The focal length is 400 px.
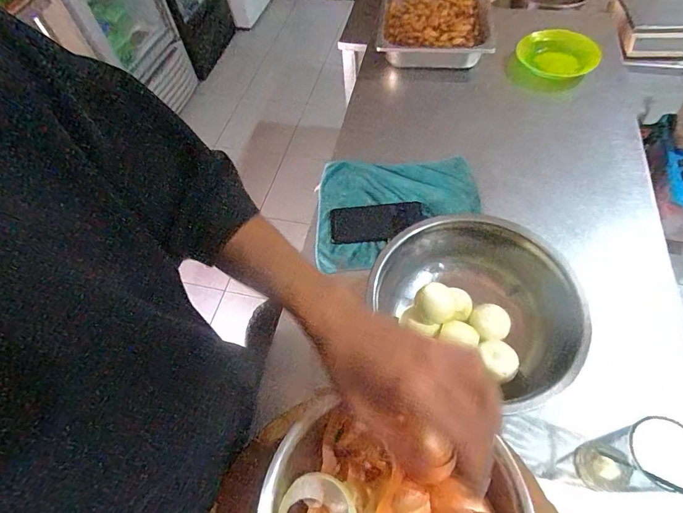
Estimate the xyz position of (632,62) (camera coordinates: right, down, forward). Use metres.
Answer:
(0.764, -0.509, 1.044)

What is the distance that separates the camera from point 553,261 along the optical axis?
0.549 metres

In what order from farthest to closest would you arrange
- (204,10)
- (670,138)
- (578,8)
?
1. (204,10)
2. (670,138)
3. (578,8)

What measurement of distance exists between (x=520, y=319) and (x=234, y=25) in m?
2.580

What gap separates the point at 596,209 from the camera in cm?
71.2

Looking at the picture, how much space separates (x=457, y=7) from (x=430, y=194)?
0.576 m

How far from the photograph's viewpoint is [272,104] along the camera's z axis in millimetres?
2568

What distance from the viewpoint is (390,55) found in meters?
0.923

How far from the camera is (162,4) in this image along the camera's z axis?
2.078 metres

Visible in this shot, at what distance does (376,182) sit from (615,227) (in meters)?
0.424

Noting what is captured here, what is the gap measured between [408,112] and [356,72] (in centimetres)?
42.7

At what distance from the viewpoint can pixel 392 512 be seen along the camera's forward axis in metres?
0.366

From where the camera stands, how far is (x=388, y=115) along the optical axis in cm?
95.6

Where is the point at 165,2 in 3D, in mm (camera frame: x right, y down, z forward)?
(-920, -1326, 2074)

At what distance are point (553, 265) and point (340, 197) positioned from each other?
15.00 inches

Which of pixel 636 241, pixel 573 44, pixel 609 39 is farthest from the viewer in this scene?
pixel 609 39

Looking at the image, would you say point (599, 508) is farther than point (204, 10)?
No

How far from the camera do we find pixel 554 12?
1044 mm

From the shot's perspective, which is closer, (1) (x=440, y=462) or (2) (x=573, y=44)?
(1) (x=440, y=462)

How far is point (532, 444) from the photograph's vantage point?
0.515 meters

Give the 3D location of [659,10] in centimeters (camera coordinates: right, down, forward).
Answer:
(107.9, -83.4, 134.7)

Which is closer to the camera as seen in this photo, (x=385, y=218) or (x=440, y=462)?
(x=440, y=462)

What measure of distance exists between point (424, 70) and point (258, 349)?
780 mm
